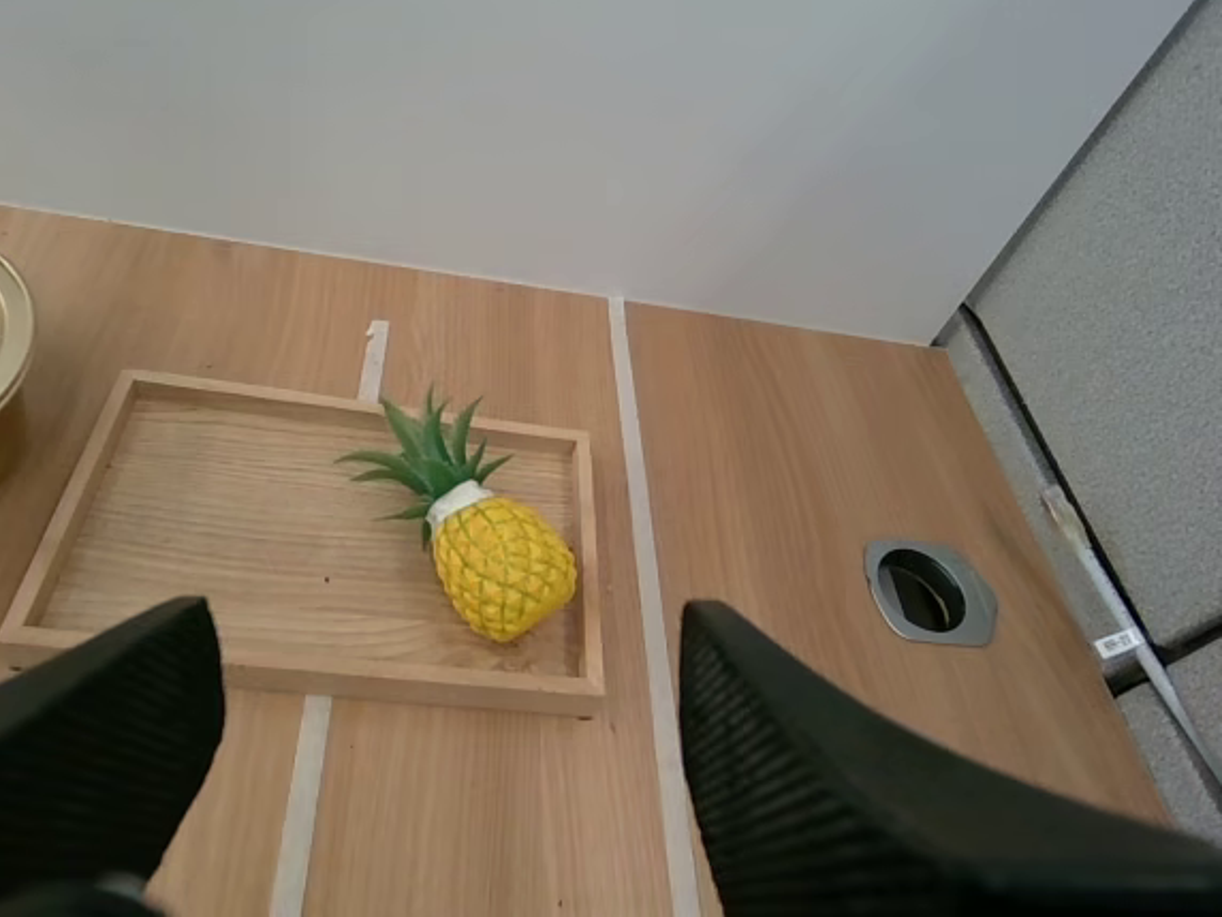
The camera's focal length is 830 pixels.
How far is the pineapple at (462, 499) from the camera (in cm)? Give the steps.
Real size ≈ 13.0 cm
Edges: (386, 401), (549, 612)
Size in the image = √((549 − 386)² + (612 − 401)²) = 267 px
Depth = focal length × real size ÷ size in the image = 830 × 13.0 ÷ 267 = 40.4 cm
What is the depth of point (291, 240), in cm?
56.5
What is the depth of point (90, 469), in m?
0.40
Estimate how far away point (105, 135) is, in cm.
50.2
